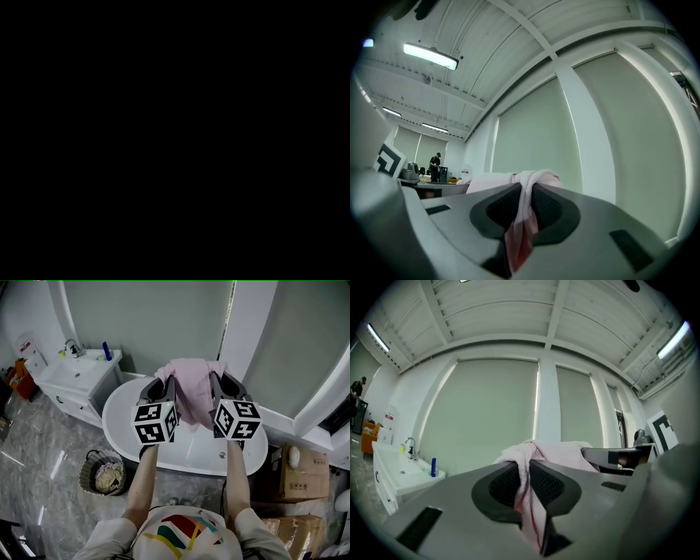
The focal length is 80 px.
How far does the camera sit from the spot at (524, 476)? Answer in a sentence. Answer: Its depth is about 91 millimetres.
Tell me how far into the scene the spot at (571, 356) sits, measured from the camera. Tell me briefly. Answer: Close to 1076 millimetres.
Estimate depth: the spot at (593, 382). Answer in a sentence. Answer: The spot at (593, 382) sits about 1131 millimetres away.
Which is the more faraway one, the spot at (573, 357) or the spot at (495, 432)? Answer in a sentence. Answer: It would be the spot at (573, 357).
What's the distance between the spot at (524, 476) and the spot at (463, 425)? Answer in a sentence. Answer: I get 1005 millimetres.
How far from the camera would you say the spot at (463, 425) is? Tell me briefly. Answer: 823 millimetres.
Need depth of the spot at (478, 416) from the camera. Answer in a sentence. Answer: That's 865 millimetres.
